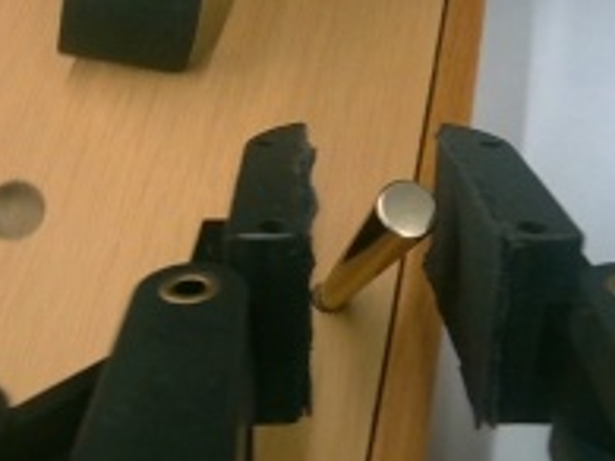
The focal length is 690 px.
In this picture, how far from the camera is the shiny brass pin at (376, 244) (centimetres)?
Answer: About 9.2cm.
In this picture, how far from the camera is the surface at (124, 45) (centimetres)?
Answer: About 12.3cm.
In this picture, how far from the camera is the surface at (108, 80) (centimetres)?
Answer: About 13.0cm.
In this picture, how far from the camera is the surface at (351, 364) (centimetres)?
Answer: About 11.4cm.
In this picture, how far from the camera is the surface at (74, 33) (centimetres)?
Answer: About 12.0cm.
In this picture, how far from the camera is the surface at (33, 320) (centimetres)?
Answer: About 10.3cm.
